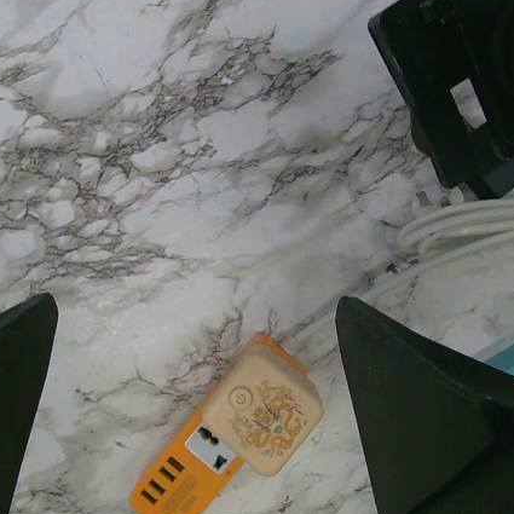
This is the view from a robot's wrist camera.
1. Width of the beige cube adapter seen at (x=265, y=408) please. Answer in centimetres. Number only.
5.8
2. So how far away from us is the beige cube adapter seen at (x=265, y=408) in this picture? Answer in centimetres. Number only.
27.8
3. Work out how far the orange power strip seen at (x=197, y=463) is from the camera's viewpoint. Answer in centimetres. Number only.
34.0
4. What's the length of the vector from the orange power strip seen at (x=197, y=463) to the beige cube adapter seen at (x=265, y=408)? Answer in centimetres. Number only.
9.8
